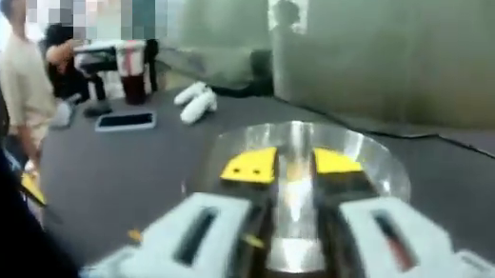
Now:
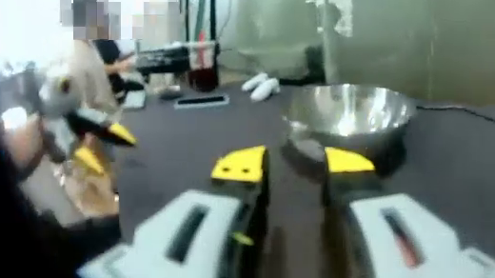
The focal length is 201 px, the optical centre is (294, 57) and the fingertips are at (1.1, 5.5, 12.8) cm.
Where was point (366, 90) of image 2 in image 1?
[321, 132]
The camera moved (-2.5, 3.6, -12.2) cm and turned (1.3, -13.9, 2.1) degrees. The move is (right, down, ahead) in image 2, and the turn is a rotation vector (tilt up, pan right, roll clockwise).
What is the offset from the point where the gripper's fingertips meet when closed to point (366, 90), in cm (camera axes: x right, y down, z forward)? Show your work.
In image 1: (321, 132)
Lens distortion: small
With the camera's turn undone = (321, 132) rotated by (-1.3, 13.9, -2.1) degrees = (377, 140)
Shift in y = 140 - 90 = 50 px
Pixels from centre = 140 - 57 = 83 px
Depth = (focal length × move down - pixels from centre × move ahead) / shift = (201 × 3.6 - 83 × (-12.2)) / 50 = (723.6 - (-1012.6)) / 50 = 1736.2 / 50 = 34.7 cm
Right of the camera ≈ 13.1 cm
Down from the camera ≈ 6.1 cm
From the fingertips = (right, down, depth) - fingertips = (13.1, 6.1, 34.7) - (1.1, 5.5, 12.8) = (12.0, 0.6, 21.9) cm
Between the fingers? no
